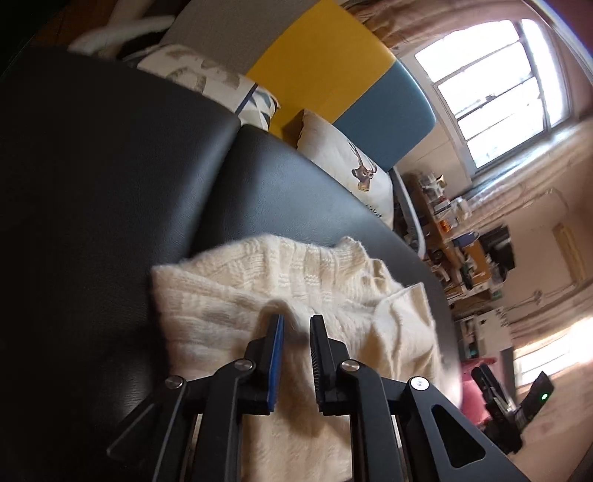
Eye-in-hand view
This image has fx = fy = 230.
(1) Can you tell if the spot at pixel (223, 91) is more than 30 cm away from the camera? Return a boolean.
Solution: True
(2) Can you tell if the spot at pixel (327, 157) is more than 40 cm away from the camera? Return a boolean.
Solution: True
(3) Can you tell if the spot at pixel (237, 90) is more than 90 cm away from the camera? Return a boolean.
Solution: False
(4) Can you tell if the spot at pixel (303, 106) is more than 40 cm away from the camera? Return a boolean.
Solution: True
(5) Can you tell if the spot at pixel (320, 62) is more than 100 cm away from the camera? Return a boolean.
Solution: False
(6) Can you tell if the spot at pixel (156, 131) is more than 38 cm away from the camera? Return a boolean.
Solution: False
